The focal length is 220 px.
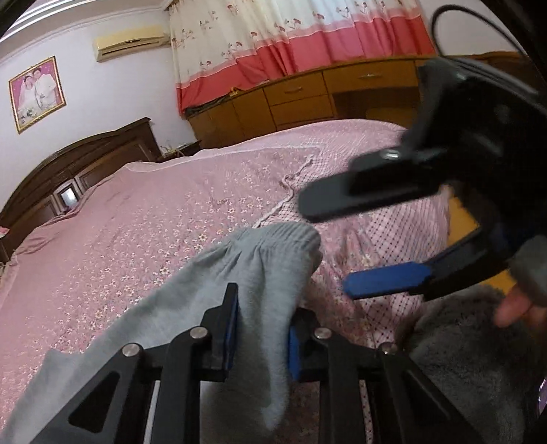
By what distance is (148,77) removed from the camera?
6.736 feet

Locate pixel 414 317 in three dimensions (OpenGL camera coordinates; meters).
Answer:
(0.110, -0.071, -0.138)

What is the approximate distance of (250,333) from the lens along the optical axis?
0.10 metres

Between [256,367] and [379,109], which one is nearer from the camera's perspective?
[256,367]

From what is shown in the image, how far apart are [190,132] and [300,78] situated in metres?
1.73

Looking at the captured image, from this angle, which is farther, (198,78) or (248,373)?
(198,78)

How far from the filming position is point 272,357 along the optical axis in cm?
9.0

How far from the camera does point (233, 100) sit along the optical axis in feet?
6.53

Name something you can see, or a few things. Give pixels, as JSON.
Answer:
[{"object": "bed", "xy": [150, 217]}, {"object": "grey pants", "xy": [208, 290]}]

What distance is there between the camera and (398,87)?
1113 millimetres

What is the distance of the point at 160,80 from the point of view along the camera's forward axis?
218.2 cm

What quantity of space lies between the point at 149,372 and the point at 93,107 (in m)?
2.73

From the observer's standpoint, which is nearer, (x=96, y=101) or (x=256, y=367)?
(x=256, y=367)

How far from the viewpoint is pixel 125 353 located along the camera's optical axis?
59mm

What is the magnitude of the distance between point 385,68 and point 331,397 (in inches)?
63.95

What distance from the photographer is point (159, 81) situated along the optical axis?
2.18 meters

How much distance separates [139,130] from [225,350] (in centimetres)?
266.4

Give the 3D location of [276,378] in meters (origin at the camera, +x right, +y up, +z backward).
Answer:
(0.003, -0.072, -0.087)
